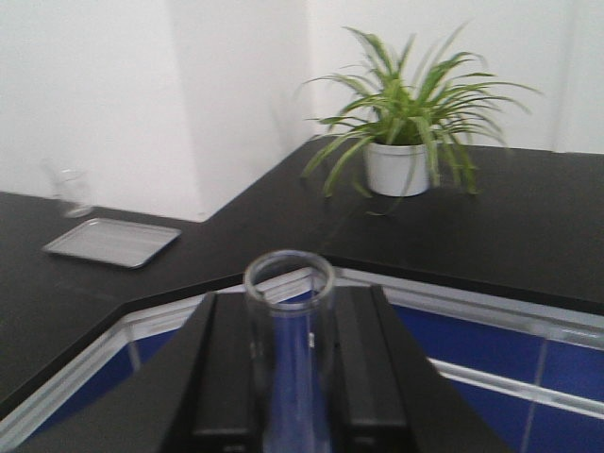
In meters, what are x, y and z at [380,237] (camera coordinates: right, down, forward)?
(0.173, 0.060, 0.904)

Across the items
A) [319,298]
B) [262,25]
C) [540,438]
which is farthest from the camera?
[262,25]

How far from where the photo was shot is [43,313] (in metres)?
0.737

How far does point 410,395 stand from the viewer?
0.253ft

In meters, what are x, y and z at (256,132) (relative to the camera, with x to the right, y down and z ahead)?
(-0.089, -0.188, 1.182)

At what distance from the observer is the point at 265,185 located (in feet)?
3.871

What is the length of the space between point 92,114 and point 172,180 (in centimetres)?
22.2

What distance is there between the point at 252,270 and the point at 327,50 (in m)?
1.425

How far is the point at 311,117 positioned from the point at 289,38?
0.967ft

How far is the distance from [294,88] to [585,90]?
30.27 inches

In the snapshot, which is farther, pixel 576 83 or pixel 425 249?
pixel 576 83

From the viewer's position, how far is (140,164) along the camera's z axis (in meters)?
1.007

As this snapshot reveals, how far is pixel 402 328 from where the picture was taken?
9.7 centimetres

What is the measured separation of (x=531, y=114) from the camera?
128.6 centimetres

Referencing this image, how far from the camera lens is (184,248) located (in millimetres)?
903

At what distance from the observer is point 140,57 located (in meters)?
0.890

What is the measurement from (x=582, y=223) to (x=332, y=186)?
52.7cm

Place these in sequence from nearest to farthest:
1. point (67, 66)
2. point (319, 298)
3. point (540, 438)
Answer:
point (319, 298)
point (540, 438)
point (67, 66)

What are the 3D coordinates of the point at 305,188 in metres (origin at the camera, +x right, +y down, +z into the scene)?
(0.034, -0.045, 1.146)

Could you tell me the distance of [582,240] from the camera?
85.0cm

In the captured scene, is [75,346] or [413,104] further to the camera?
[413,104]

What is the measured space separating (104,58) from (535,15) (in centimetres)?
104.0

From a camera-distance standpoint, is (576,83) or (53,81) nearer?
(53,81)
